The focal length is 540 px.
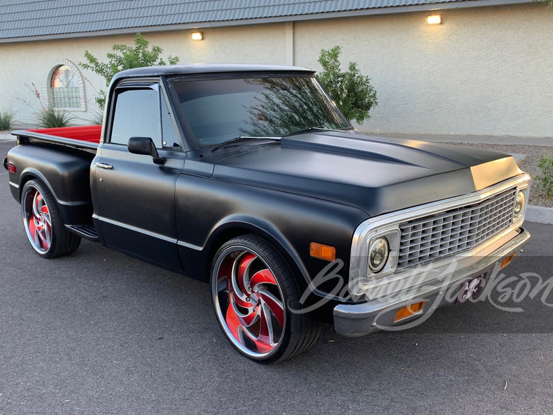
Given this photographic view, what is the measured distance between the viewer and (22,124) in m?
19.5

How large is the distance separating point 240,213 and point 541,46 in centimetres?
1063

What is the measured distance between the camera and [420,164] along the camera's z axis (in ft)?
10.7

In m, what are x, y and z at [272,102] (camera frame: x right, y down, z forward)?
(-0.03, -0.81, 4.21)

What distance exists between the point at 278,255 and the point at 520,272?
2.62 metres

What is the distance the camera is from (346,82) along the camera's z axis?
38.0 feet

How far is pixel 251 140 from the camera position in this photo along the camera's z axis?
3.88 m

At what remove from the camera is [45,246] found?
5399 millimetres

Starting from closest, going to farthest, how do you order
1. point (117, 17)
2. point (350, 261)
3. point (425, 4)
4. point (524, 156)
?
1. point (350, 261)
2. point (524, 156)
3. point (425, 4)
4. point (117, 17)

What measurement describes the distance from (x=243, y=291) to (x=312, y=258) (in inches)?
32.3

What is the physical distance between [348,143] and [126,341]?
2050 mm

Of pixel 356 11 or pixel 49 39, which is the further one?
pixel 49 39

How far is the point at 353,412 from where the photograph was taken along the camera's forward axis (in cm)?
287

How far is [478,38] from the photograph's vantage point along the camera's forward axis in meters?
12.0

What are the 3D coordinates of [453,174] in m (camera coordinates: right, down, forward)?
(1.04, -0.19, 3.19)

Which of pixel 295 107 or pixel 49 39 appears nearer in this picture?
pixel 295 107

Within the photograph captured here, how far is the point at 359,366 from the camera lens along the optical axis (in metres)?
3.33

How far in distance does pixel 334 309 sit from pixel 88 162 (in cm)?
304

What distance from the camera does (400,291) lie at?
2877mm

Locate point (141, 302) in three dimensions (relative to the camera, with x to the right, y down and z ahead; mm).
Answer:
(-1081, 760, 4336)

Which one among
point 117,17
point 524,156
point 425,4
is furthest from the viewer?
point 117,17

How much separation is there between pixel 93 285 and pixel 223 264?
69.3 inches

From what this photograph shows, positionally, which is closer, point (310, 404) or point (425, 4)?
point (310, 404)
